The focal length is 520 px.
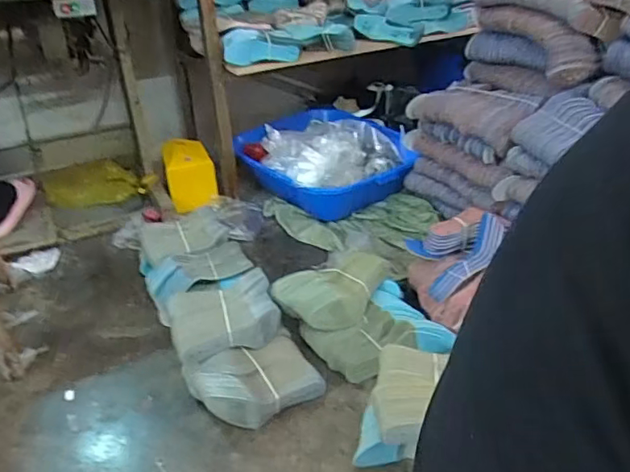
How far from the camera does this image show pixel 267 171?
1.71 m

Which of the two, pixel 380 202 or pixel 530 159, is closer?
pixel 530 159

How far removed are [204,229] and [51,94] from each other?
0.75 meters

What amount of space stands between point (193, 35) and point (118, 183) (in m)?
0.64

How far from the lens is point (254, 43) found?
4.961 feet

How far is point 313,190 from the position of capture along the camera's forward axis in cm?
158.7

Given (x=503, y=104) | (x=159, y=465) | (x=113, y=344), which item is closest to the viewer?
(x=159, y=465)

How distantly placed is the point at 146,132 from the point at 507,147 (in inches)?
50.38

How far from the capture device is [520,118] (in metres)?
1.33

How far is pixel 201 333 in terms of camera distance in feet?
3.63

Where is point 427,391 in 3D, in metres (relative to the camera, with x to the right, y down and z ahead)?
(0.199, 0.275, 0.920)

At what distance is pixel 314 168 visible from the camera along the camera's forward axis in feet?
5.17

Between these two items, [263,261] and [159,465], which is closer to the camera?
[159,465]

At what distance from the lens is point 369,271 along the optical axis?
4.228 ft

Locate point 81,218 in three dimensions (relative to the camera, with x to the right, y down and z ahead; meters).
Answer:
(-0.772, -0.057, 1.719)

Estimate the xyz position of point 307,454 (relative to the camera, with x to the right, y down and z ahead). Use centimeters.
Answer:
(-1.5, 41.8, 99.3)

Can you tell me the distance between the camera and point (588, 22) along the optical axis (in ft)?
4.17

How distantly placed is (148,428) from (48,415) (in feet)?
0.73

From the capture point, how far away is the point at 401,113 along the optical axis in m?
2.09

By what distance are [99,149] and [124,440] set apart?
1.17m

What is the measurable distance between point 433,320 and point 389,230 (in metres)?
0.50

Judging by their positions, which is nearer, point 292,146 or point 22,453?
point 22,453

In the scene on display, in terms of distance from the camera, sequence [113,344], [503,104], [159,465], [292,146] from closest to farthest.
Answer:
1. [159,465]
2. [113,344]
3. [503,104]
4. [292,146]
